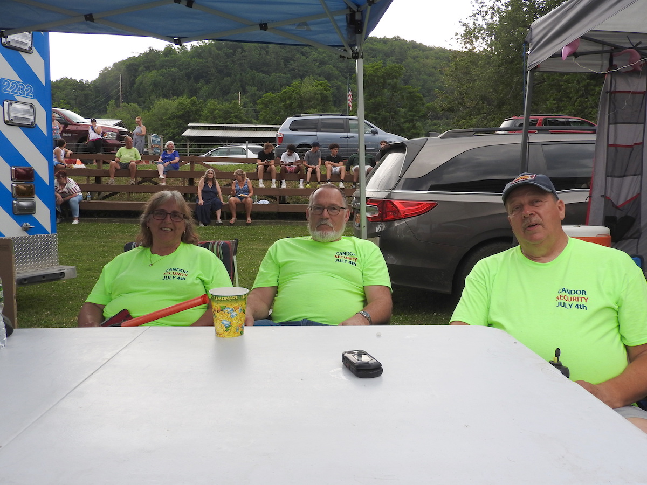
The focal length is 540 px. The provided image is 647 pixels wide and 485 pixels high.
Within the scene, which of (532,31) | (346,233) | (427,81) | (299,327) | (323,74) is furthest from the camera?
(323,74)

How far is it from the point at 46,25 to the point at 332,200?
2441 mm

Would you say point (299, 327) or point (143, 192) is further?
point (143, 192)

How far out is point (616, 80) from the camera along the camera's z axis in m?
4.63

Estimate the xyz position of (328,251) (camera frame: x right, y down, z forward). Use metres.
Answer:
(0.03, 0.05, 3.09)

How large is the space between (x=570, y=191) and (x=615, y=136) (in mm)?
566

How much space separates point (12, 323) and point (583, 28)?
11.0 ft

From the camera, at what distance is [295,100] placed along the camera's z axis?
61.1 metres

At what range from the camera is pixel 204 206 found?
11.2 metres

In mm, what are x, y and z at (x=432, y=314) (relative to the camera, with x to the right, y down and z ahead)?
(1010, 669, 5035)

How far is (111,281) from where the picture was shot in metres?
2.95

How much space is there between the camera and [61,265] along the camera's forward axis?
495 cm

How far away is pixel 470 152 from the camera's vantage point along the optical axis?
4.76 m

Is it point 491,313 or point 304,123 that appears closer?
point 491,313

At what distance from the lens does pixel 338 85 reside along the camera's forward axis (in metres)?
62.2

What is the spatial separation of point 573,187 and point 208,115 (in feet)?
223

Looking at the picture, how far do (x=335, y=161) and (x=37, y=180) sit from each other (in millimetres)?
10049

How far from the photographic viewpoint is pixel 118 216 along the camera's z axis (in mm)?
12617

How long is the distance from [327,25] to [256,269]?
12.6ft

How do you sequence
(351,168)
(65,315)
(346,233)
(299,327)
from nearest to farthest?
(299,327) < (65,315) < (346,233) < (351,168)

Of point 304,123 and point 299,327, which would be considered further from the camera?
point 304,123

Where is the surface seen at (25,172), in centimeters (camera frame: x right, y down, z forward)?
(-248, -58, 452)

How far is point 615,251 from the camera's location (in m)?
2.16
